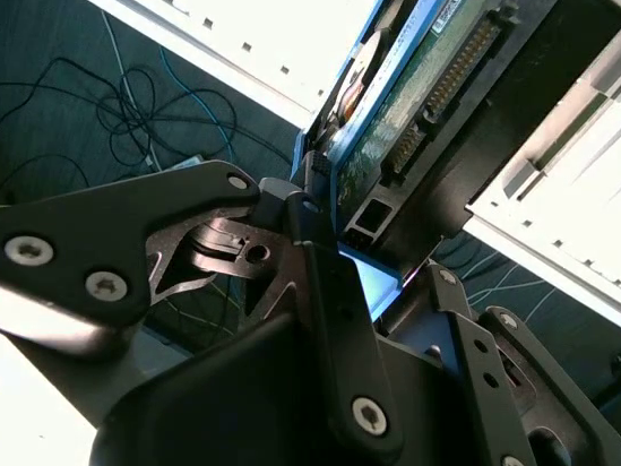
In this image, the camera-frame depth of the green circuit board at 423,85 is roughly 11.3 cm.
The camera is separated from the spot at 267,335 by 8.0 cm.
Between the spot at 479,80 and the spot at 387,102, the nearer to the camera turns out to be the spot at 479,80.
